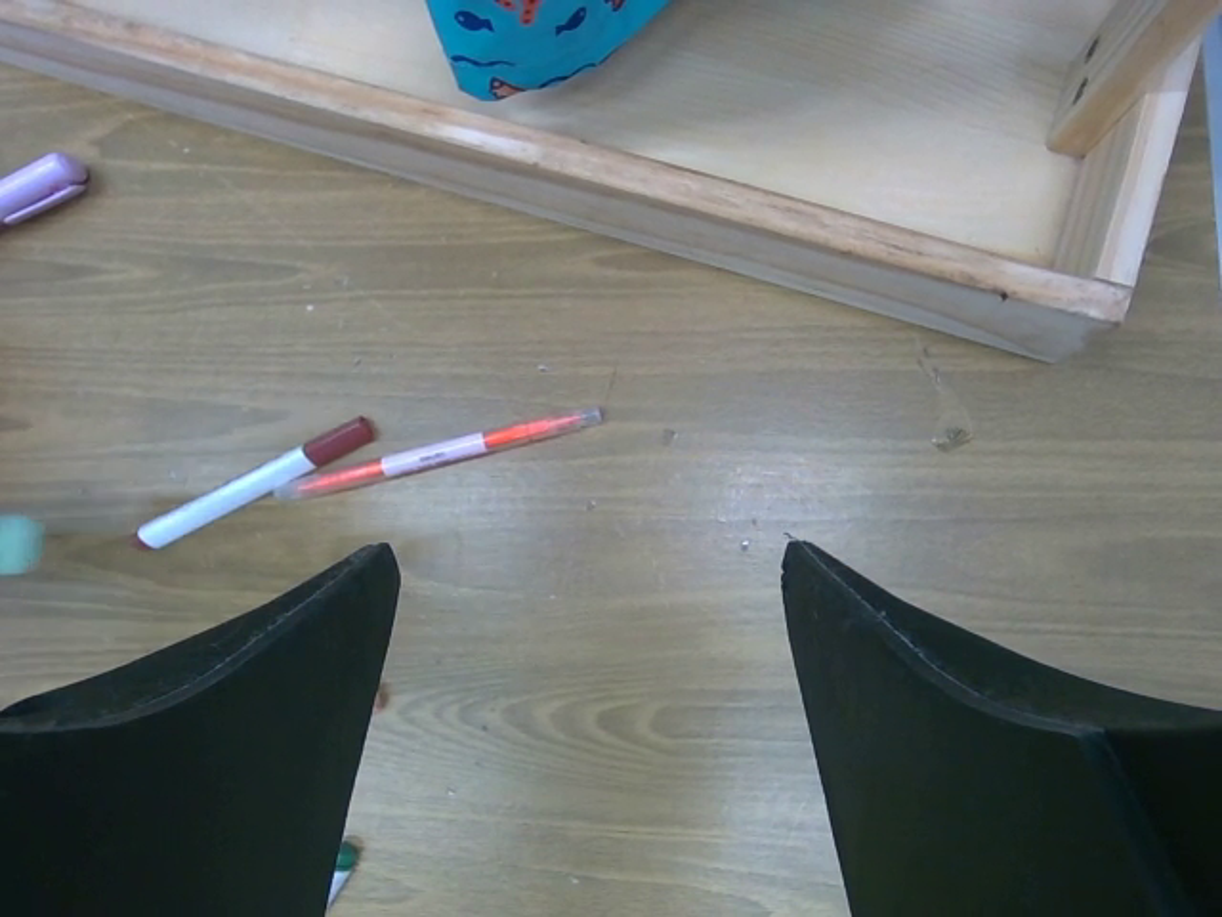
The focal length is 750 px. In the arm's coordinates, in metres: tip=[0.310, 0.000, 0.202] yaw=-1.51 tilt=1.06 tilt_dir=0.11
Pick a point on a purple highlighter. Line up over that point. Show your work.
Purple highlighter: at (52, 180)
Spot straight below the gripper: (640, 583)
Gap right in the picture ≈ -0.288 m
Gap up in the picture ≈ 0.201 m
Picture right, in the arm's axes = (cos(yaw), sin(yaw)) = (cos(-1.51), sin(-1.51)) = (0.061, -0.998)
Picture up, in the arm's axes = (-sin(yaw), cos(yaw)) = (0.998, 0.061)
Move = gap right × picture right + gap up × picture up = -0.288 × (0.061, -0.998) + 0.201 × (0.998, 0.061) = (0.183, 0.300) m
New position = tip + move = (0.310, 0.000) + (0.183, 0.300) = (0.493, 0.300) m
Distance to move = √(0.183² + 0.300²) = 0.351 m
Lined up before moving (within 0.02 m)? 0.351 ≥ 0.02, so no
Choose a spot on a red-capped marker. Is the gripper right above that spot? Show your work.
Red-capped marker: at (340, 440)
Spot straight below the gripper: (640, 583)
Gap right in the picture ≈ -0.137 m
Gap up in the picture ≈ 0.067 m
Picture right, in the arm's axes = (cos(yaw), sin(yaw)) = (cos(-1.51), sin(-1.51)) = (0.061, -0.998)
Picture up, in the arm's axes = (-sin(yaw), cos(yaw)) = (0.998, 0.061)
Move = gap right × picture right + gap up × picture up = -0.137 × (0.061, -0.998) + 0.067 × (0.998, 0.061) = (0.059, 0.141) m
New position = tip + move = (0.310, 0.000) + (0.059, 0.141) = (0.369, 0.141) m
Distance to move = √(0.059² + 0.141²) = 0.153 m
Lined up (within 0.02 m)? 0.153 ≥ 0.02, so no
